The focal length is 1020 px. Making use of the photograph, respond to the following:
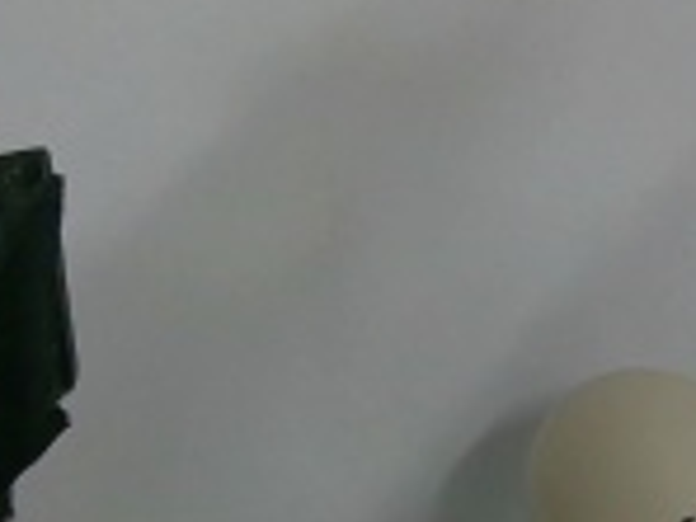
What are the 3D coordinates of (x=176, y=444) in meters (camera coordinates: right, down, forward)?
(-0.032, 0.035, 0.207)

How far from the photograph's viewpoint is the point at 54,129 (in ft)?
0.770

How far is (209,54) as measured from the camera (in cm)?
23.7

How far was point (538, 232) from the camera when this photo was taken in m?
0.213

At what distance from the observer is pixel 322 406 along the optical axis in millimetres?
206

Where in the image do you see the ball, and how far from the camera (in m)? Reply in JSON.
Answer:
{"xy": [646, 491], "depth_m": 0.157}

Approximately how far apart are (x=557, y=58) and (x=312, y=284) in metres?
0.075

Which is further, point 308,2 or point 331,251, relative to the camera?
point 308,2

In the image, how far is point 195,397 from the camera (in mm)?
210

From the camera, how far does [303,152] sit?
22.6 cm

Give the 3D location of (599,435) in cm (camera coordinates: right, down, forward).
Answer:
(4.0, 2.8, 16.3)

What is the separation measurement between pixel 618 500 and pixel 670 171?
0.084 metres

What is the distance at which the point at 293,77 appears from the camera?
232 millimetres

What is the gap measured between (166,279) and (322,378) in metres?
0.039

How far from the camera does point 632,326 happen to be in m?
0.204

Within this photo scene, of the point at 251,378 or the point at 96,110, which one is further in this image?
the point at 96,110

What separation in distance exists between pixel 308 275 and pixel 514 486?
6.0 cm
